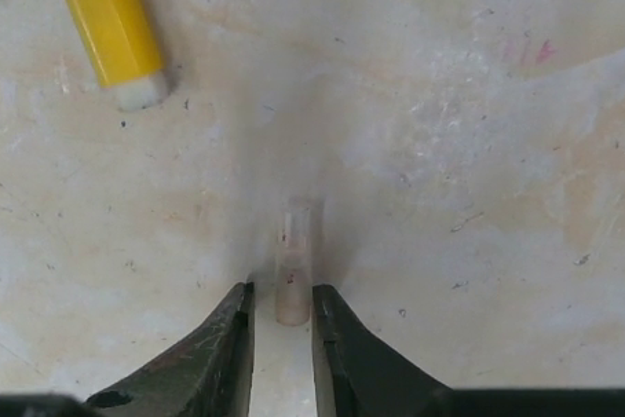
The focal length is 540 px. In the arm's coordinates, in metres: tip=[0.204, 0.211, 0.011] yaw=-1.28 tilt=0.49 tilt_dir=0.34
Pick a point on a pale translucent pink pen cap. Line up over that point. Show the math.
Pale translucent pink pen cap: at (295, 260)
Spot straight below the gripper: (285, 286)
Gap right in the image ≈ 0.003 m
Gap up in the image ≈ 0.009 m
Image right, in the arm's axes = (cos(yaw), sin(yaw)) = (cos(-1.28), sin(-1.28)) = (0.287, -0.958)
Image up, in the arm's axes = (-sin(yaw), cos(yaw)) = (0.958, 0.287)
Move = gap right · image right + gap up · image up = 0.003 · (0.287, -0.958) + 0.009 · (0.958, 0.287) = (0.009, 0.000) m
Goal = tip + move = (0.204, 0.211) + (0.009, 0.000) = (0.213, 0.211) m
Distance to move = √(0.009² + 0.000²) = 0.009 m
Lined up before the move (within 0.02 m)? 0.009 < 0.02, so yes
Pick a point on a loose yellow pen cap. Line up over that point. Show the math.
Loose yellow pen cap: at (112, 10)
Spot straight below the gripper: (285, 286)
Gap right in the image ≈ -0.036 m
Gap up in the image ≈ 0.072 m
Image right, in the arm's axes = (cos(yaw), sin(yaw)) = (cos(-1.28), sin(-1.28)) = (0.287, -0.958)
Image up, in the arm's axes = (-sin(yaw), cos(yaw)) = (0.958, 0.287)
Move = gap right · image right + gap up · image up = -0.036 · (0.287, -0.958) + 0.072 · (0.958, 0.287) = (0.059, 0.055) m
Goal = tip + move = (0.204, 0.211) + (0.059, 0.055) = (0.263, 0.266) m
Distance to move = √(0.059² + 0.055²) = 0.081 m
Lined up before the move (within 0.02 m)? 0.081 ≥ 0.02, so no
